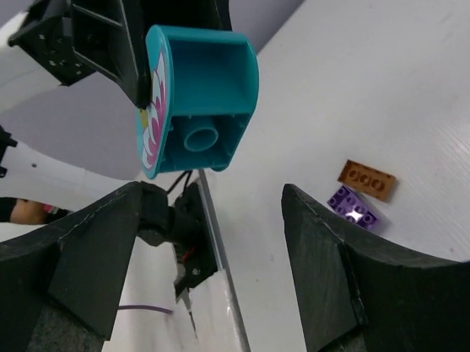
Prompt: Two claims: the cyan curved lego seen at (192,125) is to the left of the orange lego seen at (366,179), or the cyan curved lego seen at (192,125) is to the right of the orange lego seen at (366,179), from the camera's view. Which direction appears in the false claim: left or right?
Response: Right.

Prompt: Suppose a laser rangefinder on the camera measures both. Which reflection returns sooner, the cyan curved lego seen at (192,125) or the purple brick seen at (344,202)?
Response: The cyan curved lego.

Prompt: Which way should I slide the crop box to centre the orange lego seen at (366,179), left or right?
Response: Right.

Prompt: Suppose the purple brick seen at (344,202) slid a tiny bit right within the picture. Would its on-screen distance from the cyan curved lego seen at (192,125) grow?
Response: Yes.

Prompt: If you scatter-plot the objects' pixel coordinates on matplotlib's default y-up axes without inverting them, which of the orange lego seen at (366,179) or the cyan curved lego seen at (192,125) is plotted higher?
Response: The orange lego.

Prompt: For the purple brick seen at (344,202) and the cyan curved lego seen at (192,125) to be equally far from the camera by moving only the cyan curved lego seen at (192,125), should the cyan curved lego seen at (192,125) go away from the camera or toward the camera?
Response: Away from the camera.

